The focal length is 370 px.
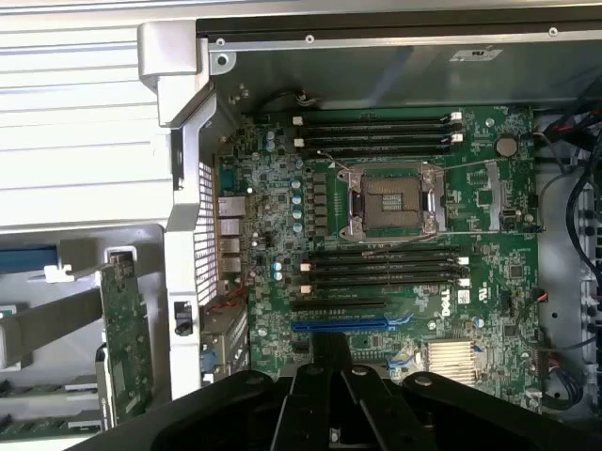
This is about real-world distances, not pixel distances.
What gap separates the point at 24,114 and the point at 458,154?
1.452ft

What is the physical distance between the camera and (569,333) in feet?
1.180

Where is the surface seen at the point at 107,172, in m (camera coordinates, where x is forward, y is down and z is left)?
(0.381, -0.059, 0.199)

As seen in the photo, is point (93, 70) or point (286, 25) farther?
point (93, 70)

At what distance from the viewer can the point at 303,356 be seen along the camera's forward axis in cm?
36.0

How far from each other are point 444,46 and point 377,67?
50 mm

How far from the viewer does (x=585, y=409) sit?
1.187 ft

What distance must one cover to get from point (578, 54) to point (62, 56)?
457 millimetres

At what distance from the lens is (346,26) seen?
21.1 cm

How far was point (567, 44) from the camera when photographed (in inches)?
8.97

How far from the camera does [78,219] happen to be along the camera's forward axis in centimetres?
38.2

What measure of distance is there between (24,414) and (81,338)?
9.9 centimetres

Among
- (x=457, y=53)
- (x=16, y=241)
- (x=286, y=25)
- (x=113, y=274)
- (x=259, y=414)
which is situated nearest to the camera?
(x=259, y=414)

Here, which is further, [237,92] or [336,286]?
[336,286]

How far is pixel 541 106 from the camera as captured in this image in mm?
355

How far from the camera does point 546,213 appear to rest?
35.6 cm

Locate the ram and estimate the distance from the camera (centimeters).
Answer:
[41, 394], 37.0 centimeters

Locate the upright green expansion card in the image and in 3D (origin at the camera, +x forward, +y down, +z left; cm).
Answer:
(122, 330), at (31.8, 8.7, 15.4)

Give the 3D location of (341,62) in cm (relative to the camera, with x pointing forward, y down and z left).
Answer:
(25.6, -11.6, -2.9)
